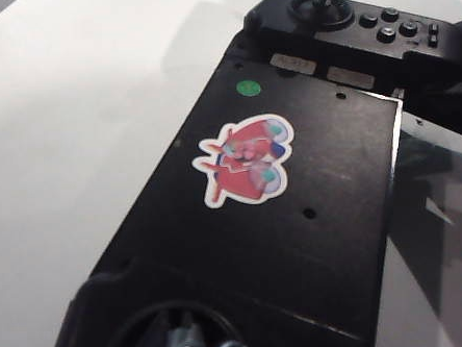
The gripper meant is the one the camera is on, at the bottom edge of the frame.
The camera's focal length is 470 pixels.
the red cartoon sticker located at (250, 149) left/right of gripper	right
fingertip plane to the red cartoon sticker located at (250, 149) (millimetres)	83
